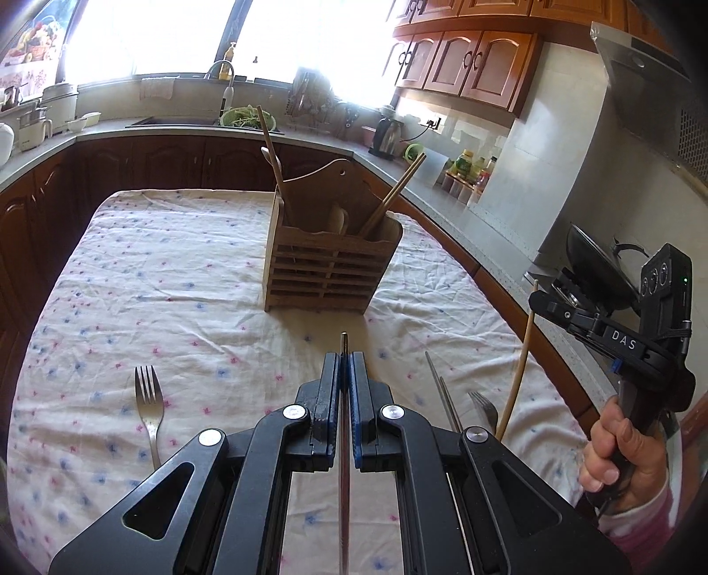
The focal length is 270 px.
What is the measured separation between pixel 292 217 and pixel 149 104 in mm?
1681

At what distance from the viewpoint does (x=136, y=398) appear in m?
0.185

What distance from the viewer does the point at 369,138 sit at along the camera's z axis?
1494 mm

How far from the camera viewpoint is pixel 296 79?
1.222 m

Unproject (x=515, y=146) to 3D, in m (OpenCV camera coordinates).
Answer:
(0.661, -0.542, 0.768)

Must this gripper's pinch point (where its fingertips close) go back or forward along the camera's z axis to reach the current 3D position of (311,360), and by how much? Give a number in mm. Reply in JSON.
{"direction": "forward", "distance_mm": 163}

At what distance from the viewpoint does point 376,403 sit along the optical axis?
0.277ft

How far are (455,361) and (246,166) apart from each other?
1.189 m

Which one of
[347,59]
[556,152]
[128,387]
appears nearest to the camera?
[128,387]

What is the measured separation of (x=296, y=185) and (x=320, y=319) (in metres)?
0.168

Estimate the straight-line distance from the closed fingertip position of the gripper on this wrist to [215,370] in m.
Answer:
0.174

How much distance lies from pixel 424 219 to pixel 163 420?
2.739 ft

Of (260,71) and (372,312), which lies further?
(260,71)

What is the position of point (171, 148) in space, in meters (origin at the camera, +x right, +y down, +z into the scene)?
(-0.747, -0.629, 0.923)

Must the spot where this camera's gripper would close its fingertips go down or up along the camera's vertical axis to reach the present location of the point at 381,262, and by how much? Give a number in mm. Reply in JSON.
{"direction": "up", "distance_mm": 69}

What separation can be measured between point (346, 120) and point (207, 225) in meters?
1.397

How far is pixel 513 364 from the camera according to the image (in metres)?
0.385

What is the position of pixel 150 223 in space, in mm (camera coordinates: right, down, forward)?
(-340, -120, 394)

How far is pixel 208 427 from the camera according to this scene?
198 millimetres

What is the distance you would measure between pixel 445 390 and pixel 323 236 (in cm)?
24.0

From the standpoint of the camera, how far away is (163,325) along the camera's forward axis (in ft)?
0.851

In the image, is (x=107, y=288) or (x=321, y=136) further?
(x=321, y=136)

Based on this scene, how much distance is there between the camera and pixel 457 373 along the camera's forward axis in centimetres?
34.2

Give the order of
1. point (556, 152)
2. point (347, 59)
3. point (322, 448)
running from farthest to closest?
point (347, 59), point (556, 152), point (322, 448)

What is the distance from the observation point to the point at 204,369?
0.786 ft

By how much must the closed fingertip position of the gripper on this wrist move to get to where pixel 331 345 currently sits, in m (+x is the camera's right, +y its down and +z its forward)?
(-0.010, 0.031, 0.190)

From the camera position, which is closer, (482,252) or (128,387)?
(128,387)
